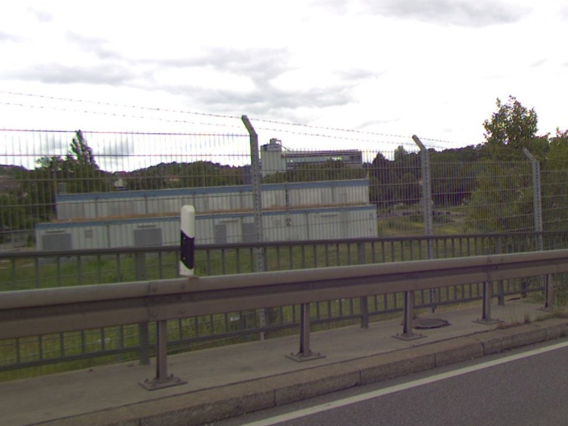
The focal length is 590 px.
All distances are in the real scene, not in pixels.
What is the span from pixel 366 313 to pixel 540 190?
44.3 feet

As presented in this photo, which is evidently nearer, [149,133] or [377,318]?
[149,133]

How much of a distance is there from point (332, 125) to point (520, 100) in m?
6.28

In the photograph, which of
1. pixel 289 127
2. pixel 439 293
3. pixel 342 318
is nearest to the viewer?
pixel 289 127

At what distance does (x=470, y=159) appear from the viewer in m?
8.04

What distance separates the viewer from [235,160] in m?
6.16

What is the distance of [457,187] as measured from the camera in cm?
789

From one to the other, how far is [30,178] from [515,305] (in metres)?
5.99

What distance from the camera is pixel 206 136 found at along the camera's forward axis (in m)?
6.07

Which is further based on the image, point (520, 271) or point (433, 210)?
point (433, 210)

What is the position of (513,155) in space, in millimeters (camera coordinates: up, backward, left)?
(1140, -11464, -4681)

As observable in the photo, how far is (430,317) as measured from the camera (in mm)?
22348

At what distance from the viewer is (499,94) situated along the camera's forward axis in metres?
11.7

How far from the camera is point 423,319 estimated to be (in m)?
22.2

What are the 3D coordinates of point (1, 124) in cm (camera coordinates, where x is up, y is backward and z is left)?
(68, -512, 220)

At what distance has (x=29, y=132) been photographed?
5.29 meters

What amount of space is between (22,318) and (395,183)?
28.2 meters

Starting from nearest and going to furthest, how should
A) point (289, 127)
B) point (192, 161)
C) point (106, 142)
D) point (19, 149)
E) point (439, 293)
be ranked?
point (19, 149) < point (106, 142) < point (192, 161) < point (289, 127) < point (439, 293)

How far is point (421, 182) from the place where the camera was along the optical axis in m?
7.51

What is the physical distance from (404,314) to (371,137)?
1761cm

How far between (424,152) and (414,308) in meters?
17.5

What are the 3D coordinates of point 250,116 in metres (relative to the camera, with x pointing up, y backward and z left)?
(1.00, -6.49, 0.34)

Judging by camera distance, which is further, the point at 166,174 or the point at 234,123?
the point at 234,123
